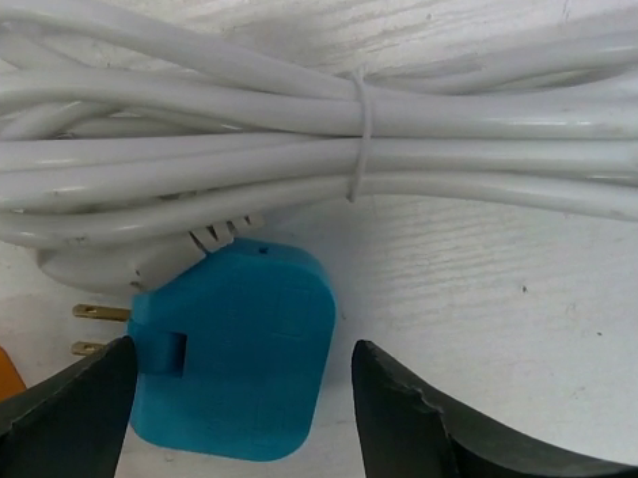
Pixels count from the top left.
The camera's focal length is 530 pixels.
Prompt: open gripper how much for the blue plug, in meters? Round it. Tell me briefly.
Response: About 0.05 meters, judging by the image.

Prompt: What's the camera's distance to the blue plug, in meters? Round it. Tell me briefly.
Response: The blue plug sits about 0.14 meters away.

